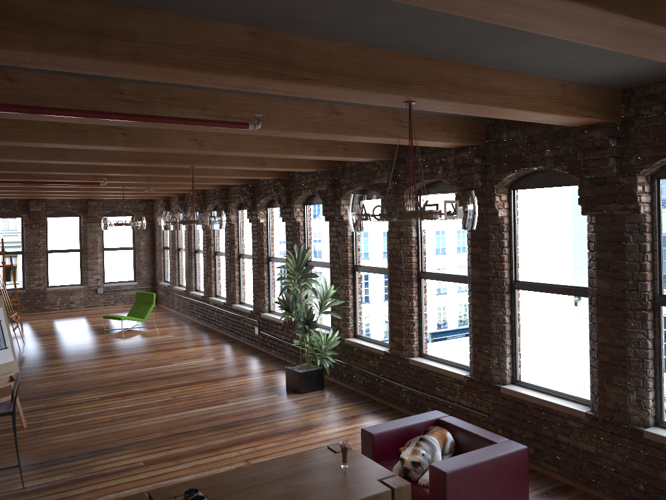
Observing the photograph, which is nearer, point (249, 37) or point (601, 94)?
point (249, 37)

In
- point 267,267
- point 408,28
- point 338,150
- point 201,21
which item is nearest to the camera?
point 201,21

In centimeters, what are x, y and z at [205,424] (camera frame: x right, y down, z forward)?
(-152, 239, 684)

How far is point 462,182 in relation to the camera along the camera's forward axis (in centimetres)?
604

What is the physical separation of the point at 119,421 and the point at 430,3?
6.62 m

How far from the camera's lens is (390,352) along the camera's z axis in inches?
292

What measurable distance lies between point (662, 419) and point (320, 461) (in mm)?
2737

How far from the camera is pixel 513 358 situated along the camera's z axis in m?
5.87

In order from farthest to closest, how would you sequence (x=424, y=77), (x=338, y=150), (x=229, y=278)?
(x=229, y=278)
(x=338, y=150)
(x=424, y=77)

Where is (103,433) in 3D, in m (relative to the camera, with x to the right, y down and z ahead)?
(-2.63, 2.41, 6.61)

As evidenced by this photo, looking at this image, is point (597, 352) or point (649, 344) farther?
point (597, 352)

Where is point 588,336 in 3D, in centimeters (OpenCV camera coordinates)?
(229, 101, 515)

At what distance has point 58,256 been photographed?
16338 mm

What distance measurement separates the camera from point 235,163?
7.58 meters

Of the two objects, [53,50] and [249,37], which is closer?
[53,50]

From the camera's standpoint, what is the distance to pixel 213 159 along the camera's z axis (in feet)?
24.4

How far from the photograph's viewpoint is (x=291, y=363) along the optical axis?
974 centimetres

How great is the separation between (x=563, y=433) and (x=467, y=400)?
1204mm

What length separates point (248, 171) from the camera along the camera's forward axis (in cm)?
925

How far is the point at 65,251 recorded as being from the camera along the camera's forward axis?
647 inches

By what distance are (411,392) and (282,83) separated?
5.01 m

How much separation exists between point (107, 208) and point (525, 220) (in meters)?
14.0

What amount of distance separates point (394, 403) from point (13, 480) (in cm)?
425
